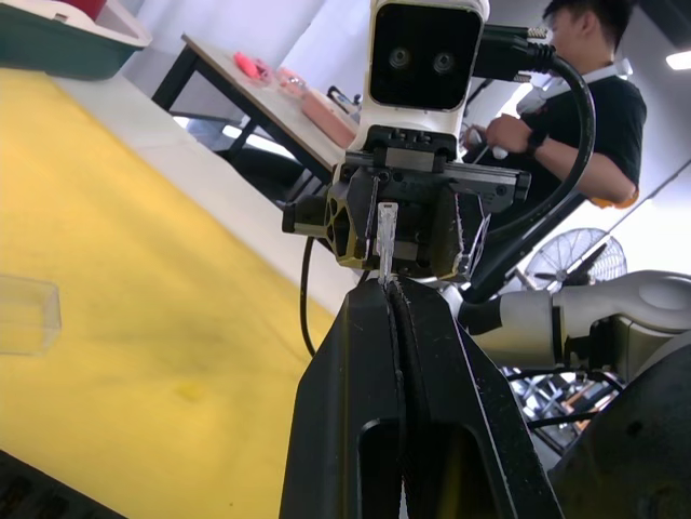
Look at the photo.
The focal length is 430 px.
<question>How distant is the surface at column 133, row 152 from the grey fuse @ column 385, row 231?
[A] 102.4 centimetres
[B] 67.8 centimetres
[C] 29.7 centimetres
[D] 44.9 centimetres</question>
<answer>[D] 44.9 centimetres</answer>
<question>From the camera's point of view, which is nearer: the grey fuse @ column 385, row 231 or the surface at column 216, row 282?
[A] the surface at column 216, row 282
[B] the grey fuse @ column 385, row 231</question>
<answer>[B] the grey fuse @ column 385, row 231</answer>
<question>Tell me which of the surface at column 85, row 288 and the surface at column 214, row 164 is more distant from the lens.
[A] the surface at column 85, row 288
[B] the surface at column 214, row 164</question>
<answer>[B] the surface at column 214, row 164</answer>
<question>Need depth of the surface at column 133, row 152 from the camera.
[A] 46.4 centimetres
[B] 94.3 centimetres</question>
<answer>[A] 46.4 centimetres</answer>
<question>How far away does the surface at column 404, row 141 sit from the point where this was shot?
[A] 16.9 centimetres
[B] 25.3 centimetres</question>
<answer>[A] 16.9 centimetres</answer>
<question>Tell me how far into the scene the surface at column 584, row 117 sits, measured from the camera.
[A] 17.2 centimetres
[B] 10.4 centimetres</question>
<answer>[A] 17.2 centimetres</answer>
